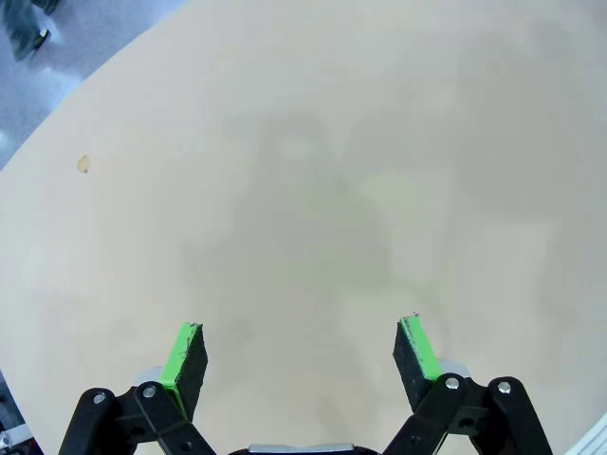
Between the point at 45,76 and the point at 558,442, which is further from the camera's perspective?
the point at 45,76

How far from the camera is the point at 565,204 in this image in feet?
0.785

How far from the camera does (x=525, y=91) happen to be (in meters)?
0.254

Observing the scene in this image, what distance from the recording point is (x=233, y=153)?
27.3 cm

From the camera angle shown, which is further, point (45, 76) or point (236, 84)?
point (45, 76)

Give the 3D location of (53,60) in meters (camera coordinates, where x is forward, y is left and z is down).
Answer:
(1.415, 1.419, -0.985)

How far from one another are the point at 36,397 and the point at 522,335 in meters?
0.486

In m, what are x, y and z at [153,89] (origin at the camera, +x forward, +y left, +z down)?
(0.292, 0.144, -0.138)

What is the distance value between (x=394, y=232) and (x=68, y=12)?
93.73 inches

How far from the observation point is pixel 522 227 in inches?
9.52

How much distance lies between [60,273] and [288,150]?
0.824 ft

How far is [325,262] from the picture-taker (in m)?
0.255

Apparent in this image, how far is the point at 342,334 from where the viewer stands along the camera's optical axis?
24.8cm

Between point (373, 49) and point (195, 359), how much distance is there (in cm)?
28.0

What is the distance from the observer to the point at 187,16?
30.1 cm

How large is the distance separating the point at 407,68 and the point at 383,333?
0.221 m

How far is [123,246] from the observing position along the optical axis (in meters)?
0.274

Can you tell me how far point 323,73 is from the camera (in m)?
0.274

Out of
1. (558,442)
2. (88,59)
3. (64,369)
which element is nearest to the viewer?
(558,442)

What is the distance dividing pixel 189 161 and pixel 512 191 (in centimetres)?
27.2

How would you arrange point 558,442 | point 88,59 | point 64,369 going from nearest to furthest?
point 558,442 < point 64,369 < point 88,59

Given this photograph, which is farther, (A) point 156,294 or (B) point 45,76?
(B) point 45,76

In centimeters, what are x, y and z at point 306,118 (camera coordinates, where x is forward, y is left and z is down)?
(27.1, -0.3, -9.4)
